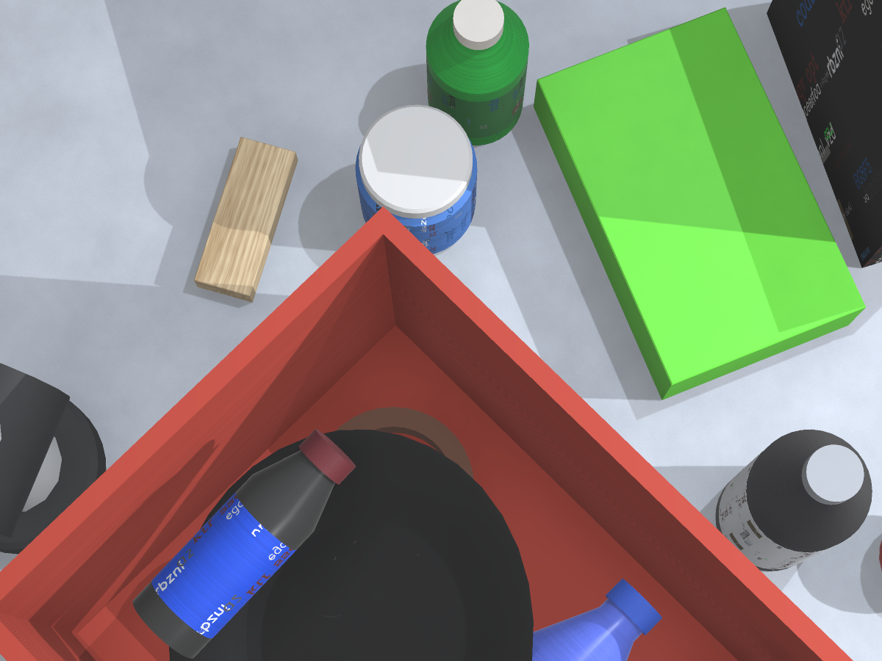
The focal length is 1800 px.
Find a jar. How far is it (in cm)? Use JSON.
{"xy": [419, 174], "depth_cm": 108.6}
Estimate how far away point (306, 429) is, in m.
1.147
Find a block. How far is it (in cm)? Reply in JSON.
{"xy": [246, 219], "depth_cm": 116.0}
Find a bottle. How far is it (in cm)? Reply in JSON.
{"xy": [242, 546], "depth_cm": 94.7}
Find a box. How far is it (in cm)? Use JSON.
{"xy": [695, 203], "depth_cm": 112.6}
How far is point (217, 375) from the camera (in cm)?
93.3
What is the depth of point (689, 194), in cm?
112.7
